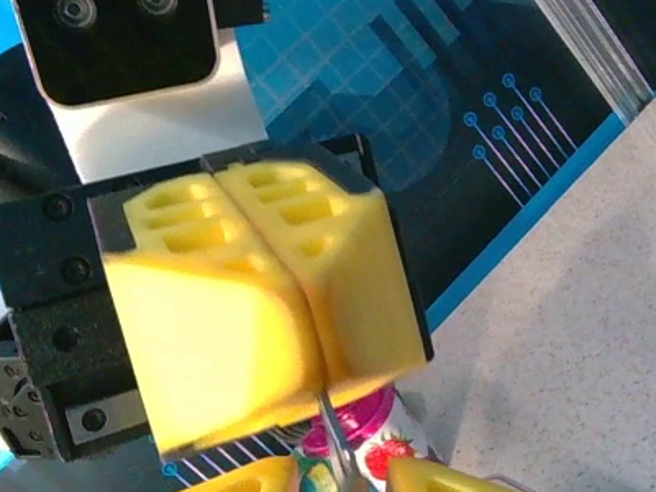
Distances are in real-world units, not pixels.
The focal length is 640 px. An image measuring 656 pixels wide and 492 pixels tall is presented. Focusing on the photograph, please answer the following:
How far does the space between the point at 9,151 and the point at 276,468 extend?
189 mm

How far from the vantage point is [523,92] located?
32.36 inches

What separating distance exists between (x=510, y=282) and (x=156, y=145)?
592 mm

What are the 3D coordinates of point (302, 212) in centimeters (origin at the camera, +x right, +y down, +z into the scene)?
(-0.4, -0.6, 11.3)

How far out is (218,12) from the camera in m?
0.157

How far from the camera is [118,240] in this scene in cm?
10.9

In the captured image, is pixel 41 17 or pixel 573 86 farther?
pixel 573 86

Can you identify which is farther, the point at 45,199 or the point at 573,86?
the point at 573,86

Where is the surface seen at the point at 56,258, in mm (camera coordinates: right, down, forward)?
(-63, 3, 148)

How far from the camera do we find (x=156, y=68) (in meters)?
0.152

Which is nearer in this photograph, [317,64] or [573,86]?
[317,64]

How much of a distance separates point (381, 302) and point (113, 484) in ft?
2.448

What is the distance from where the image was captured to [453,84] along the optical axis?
79.4 centimetres

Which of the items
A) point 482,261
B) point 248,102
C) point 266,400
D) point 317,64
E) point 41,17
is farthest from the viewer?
point 482,261

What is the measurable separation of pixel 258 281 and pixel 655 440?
1.360 feet

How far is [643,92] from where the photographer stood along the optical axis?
83.8 centimetres

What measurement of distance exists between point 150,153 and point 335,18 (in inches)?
24.80

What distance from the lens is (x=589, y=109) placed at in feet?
2.788

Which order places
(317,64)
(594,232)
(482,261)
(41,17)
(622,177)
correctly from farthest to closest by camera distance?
(482,261) > (317,64) > (622,177) > (594,232) > (41,17)

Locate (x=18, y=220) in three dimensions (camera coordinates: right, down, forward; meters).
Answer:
(-0.070, -0.006, 0.145)

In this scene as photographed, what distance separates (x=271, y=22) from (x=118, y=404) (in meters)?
0.635

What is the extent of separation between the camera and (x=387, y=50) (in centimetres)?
76.7

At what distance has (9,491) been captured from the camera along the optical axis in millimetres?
716
